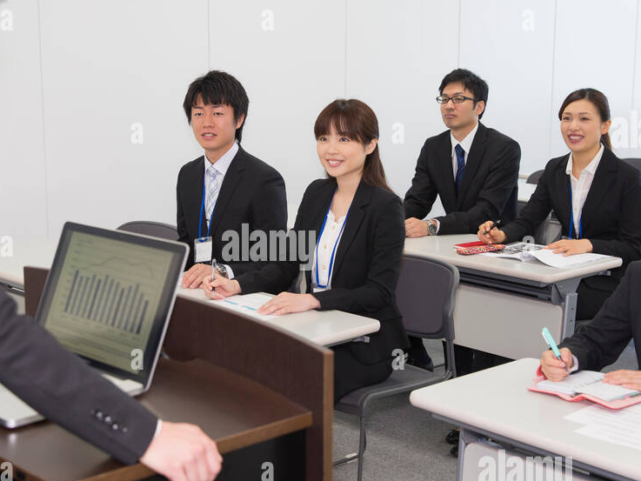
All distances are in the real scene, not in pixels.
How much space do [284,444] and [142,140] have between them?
4.42 m

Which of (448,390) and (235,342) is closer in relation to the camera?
(235,342)

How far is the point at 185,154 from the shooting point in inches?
237

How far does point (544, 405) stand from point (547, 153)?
6156 millimetres

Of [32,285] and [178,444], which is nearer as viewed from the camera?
[178,444]

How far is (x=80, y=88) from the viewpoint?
553cm

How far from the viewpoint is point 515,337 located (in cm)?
402

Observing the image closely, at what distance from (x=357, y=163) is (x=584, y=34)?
5606 mm

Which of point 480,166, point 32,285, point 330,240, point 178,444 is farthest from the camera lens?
point 480,166

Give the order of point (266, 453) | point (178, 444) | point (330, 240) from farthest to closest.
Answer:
1. point (330, 240)
2. point (266, 453)
3. point (178, 444)

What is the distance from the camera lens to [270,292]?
136 inches

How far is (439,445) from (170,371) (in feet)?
7.65

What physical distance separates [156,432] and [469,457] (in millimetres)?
1211

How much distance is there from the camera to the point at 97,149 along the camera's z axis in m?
5.66

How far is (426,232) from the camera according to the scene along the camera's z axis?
4.66m

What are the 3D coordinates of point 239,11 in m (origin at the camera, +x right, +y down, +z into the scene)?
(-0.52, -1.45, 6.15)

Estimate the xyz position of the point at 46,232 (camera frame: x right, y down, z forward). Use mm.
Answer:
(-1596, -46, 5513)

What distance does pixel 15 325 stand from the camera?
1280 millimetres

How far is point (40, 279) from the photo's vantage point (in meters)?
2.30

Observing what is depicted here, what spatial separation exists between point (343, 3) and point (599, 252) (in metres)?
3.16

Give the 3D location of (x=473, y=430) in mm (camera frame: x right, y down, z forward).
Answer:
(371, 460, 2326)

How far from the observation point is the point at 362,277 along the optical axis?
132 inches
